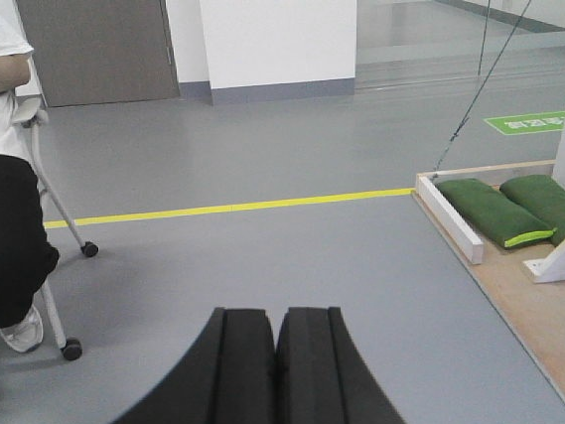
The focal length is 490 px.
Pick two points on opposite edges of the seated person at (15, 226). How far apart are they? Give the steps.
Physical size: about 85.8 cm
Edge pixels: (15, 28), (15, 351)
Apparent size = 351 - 28 = 323 px
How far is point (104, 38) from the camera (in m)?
3.31
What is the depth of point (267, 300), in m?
1.52
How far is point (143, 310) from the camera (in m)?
1.52
